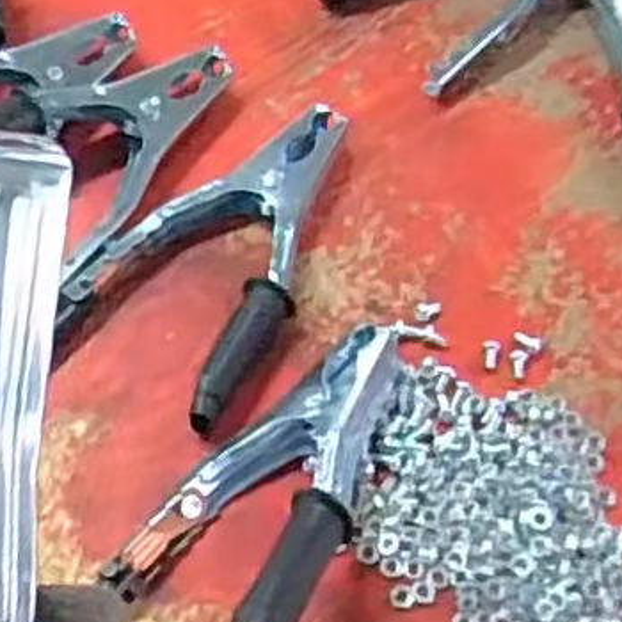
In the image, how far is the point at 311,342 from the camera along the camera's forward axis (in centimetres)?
43.7

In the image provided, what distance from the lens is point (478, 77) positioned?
50.8cm

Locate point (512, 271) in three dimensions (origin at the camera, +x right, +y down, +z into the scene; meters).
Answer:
(0.083, -0.017, 0.463)

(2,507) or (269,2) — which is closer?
(2,507)

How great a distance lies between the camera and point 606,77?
1.700 ft

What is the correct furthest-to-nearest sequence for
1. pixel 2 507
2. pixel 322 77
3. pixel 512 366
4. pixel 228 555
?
pixel 322 77 → pixel 512 366 → pixel 228 555 → pixel 2 507

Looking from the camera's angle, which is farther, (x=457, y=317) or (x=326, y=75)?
(x=326, y=75)

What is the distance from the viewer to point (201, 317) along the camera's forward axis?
44.3cm

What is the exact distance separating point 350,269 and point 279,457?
0.093 meters

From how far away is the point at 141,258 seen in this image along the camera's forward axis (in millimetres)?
439

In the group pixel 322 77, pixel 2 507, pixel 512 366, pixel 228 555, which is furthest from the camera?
pixel 322 77

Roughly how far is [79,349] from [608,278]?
221 mm

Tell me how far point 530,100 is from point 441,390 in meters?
0.156

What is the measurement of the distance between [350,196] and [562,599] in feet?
0.598

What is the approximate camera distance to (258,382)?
427mm

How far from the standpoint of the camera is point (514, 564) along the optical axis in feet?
1.307

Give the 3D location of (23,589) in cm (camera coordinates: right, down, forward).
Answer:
(-5.2, 5.1, 19.8)

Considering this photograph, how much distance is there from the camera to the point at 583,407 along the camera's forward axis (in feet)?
1.441

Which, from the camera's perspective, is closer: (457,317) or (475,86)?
(457,317)

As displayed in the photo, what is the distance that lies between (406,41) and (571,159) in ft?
0.307

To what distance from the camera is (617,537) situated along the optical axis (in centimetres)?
41.3

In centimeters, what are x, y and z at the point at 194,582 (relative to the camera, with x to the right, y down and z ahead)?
(-4.2, 9.7, 39.1)

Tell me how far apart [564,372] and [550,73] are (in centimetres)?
15.1
